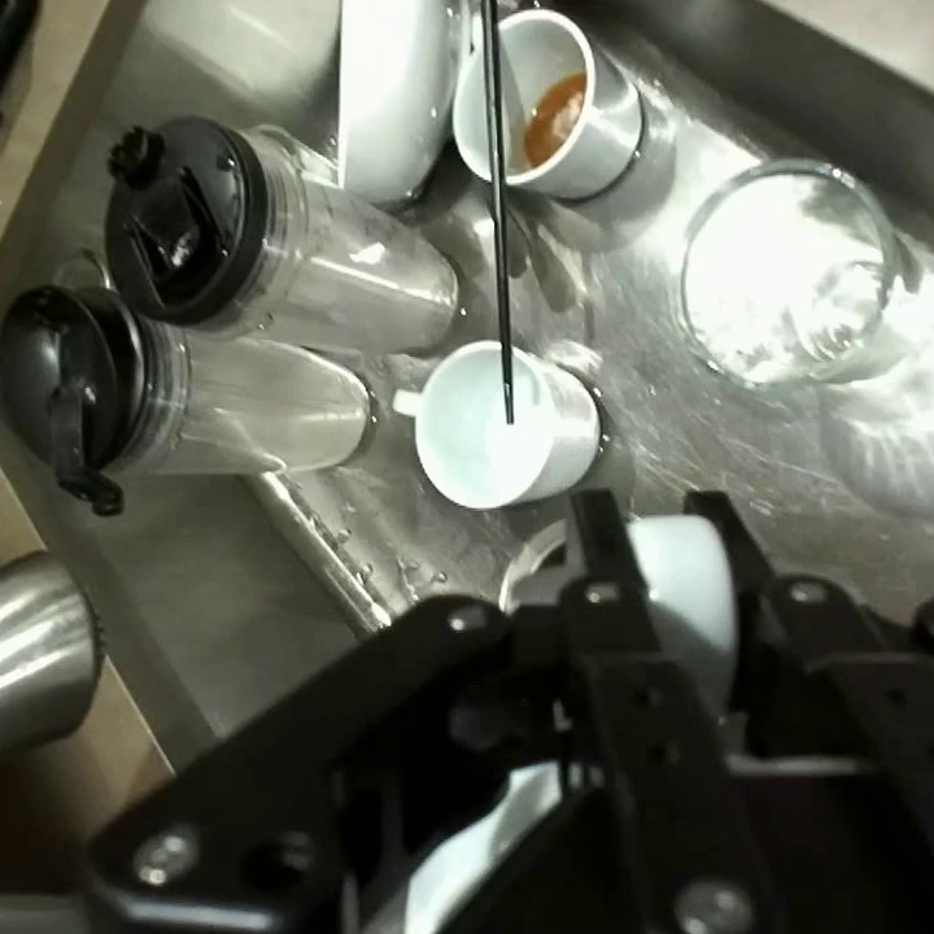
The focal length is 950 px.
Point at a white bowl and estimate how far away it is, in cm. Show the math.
Position in the image: (419, 43)
Endpoints: (338, 100), (452, 103)
Span in pixels = √((452 − 338)² + (103 − 100)²) = 114 px
True span ≈ 6.0 cm
Distance from the camera = focal length × true span ÷ span in pixels = 950 × 6.0 ÷ 114 = 50.0 cm
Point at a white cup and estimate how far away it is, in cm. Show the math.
Position in the image: (494, 462)
Endpoints: (422, 463), (583, 384)
Span in pixels = √((583 − 422)² + (463 − 384)²) = 179 px
True span ≈ 9.9 cm
Distance from the camera = focal length × true span ÷ span in pixels = 950 × 9.9 ÷ 179 = 52.5 cm
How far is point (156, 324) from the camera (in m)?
0.479
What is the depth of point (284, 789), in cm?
9.1
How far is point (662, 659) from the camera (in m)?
0.106
